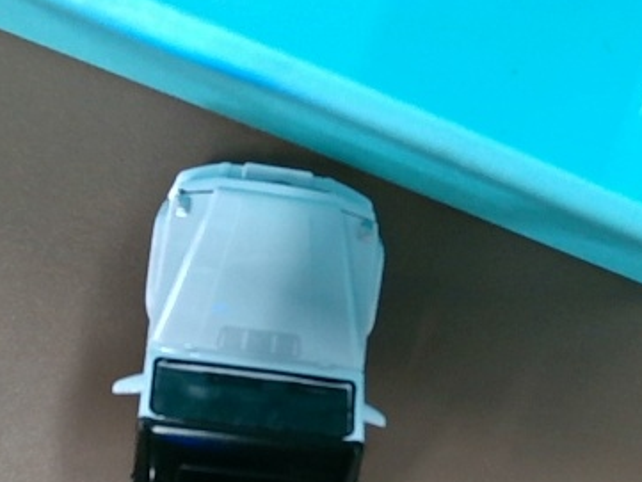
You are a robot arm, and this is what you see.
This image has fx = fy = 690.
the jeep located at (264,283) distance from viewpoint (centimetres) = 14
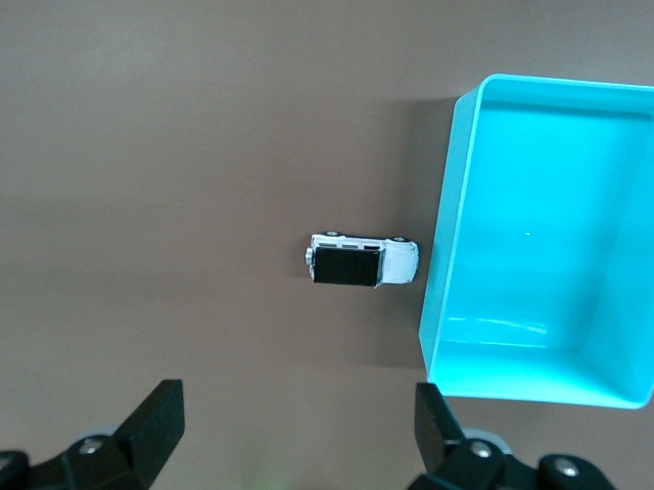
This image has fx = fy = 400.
the jeep toy located at (362,261) distance from viewpoint (centimetres) = 43
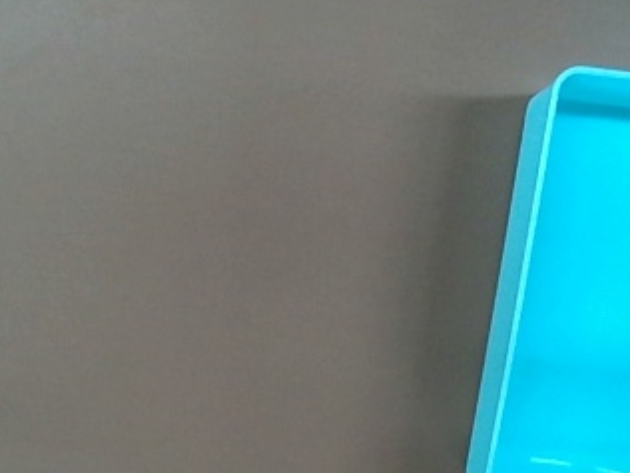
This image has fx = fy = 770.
the turquoise bin located at (509,324) distance from viewpoint (centimetres) = 50
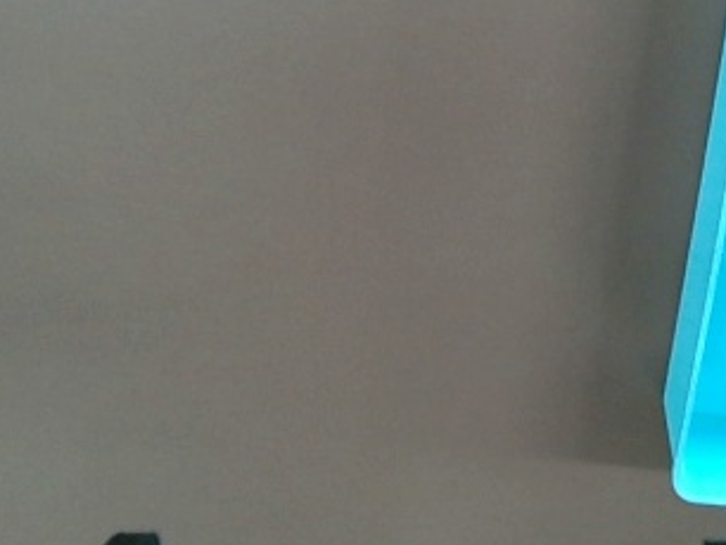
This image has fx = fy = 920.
the surface at (36,91) distance from viewpoint (centimetres) = 60
